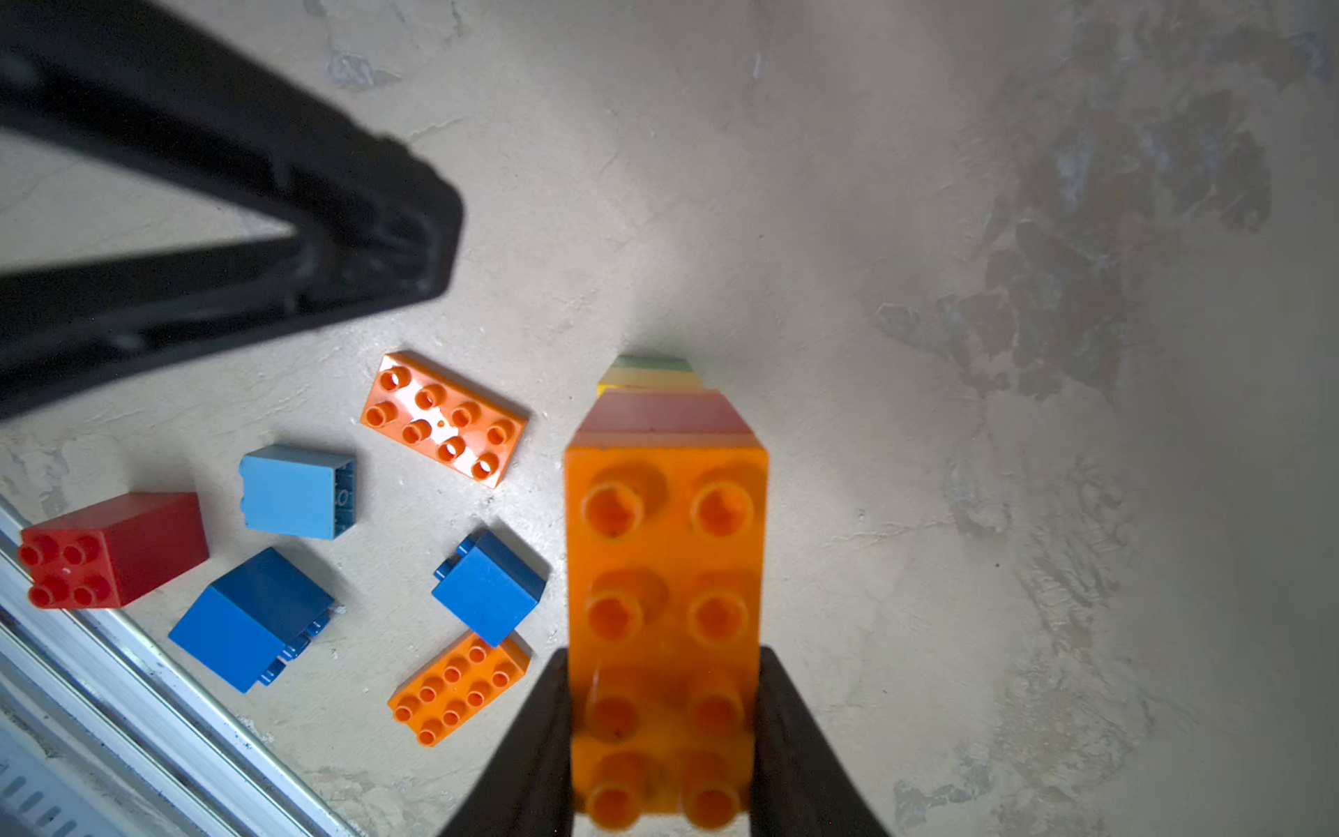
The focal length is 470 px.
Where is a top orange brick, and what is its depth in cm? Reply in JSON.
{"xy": [420, 408], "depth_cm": 20.2}
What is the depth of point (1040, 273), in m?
0.208
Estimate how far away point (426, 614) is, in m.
0.235
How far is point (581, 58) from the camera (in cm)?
18.8
